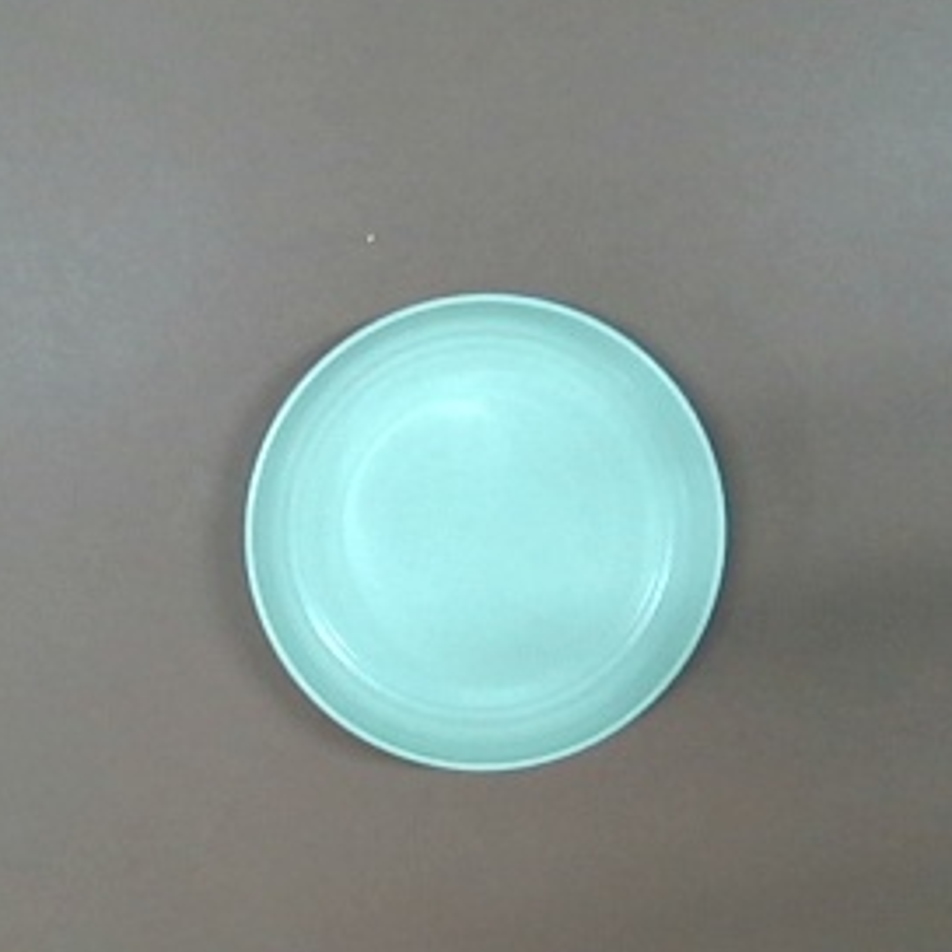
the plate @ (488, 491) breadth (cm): 18.2
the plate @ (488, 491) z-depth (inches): 20.9
